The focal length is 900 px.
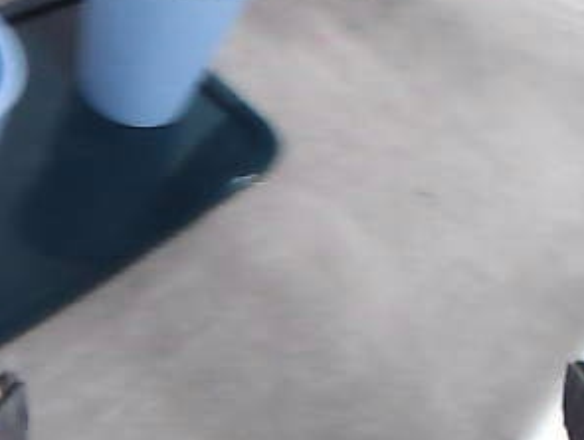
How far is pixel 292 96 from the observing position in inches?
21.70

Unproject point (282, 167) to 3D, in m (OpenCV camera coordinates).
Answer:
(-0.006, -0.030, 0.508)

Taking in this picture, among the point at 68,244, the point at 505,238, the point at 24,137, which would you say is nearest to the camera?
the point at 68,244

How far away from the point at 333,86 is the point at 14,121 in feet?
0.692

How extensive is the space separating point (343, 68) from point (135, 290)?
0.792 ft

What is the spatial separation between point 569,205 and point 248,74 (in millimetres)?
230

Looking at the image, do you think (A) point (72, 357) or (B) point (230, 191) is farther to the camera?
(B) point (230, 191)

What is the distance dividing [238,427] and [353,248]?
13.3 centimetres

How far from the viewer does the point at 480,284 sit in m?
0.512

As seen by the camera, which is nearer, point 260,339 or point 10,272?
point 10,272

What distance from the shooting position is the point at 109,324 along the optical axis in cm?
40.2

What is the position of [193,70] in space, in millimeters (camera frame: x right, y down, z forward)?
(-50, -76, 453)

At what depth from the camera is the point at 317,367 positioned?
432mm

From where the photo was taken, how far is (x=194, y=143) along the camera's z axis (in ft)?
1.597

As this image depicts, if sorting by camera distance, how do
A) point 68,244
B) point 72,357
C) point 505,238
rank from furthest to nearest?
point 505,238 → point 68,244 → point 72,357

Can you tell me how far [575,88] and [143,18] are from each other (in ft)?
1.321

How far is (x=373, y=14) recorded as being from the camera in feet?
2.114

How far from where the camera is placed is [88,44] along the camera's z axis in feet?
1.475

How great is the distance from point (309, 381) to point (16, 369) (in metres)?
0.133

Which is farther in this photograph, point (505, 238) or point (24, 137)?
point (505, 238)

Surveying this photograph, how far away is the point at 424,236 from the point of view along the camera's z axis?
519mm

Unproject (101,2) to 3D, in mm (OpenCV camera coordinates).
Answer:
(-89, -102, 419)

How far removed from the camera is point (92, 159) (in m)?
0.451
